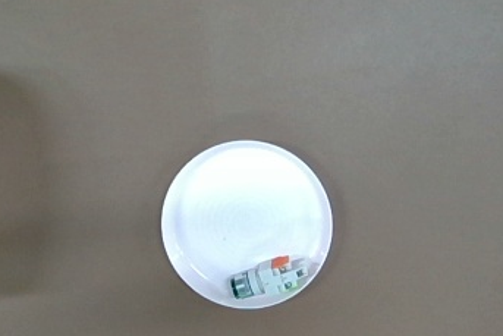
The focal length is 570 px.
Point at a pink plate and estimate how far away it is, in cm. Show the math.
Position in the image: (230, 207)
Edges: (162, 225), (332, 225)
Apparent size = 332 - 162 = 170 px
Actual size: about 18.3 cm
Distance from the camera = focal length * actual size / apparent size = 570 * 18.3 / 170 = 61.4 cm
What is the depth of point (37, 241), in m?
0.638
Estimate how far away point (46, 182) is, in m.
0.628
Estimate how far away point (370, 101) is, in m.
0.603
